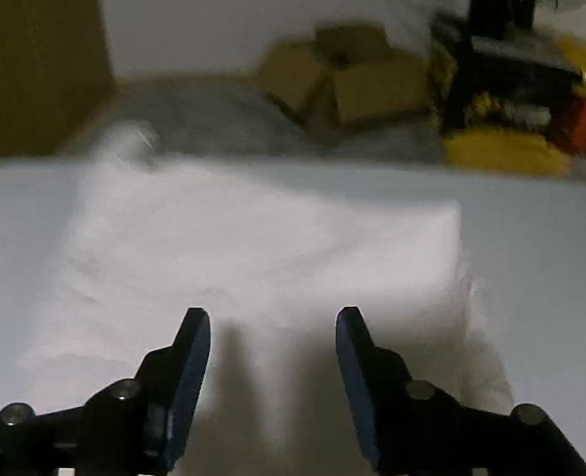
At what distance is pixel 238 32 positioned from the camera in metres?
1.485

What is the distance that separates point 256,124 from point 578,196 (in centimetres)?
104.9

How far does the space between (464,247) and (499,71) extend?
1.209 metres

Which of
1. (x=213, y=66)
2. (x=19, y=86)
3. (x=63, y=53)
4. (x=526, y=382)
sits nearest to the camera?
(x=526, y=382)

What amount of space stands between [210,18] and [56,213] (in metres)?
1.481

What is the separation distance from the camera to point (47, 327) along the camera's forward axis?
0.210m

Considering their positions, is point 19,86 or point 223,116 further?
point 223,116

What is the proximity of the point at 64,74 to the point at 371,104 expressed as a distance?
1041 mm

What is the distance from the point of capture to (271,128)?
121.5cm

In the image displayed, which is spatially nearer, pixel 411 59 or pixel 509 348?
pixel 509 348

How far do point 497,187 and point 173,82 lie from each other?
153.5cm

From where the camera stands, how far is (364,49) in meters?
1.058

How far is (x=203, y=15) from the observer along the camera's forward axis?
1414 mm

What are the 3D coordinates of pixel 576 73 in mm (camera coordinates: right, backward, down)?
(1075, -1034, -596)

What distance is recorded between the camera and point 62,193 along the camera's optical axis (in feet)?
0.976

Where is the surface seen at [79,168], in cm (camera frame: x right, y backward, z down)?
(-20.0, -31.5, -6.4)

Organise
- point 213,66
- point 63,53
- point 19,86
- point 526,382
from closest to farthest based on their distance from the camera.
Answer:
point 526,382 → point 19,86 → point 63,53 → point 213,66

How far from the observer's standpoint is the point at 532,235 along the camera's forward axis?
0.913ft

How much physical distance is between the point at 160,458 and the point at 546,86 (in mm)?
1554

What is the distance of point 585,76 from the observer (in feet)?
3.408

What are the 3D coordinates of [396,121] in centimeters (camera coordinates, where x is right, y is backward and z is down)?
(36.3, -125.6, -40.2)

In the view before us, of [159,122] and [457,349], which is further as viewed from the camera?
[159,122]

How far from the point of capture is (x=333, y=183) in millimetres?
322
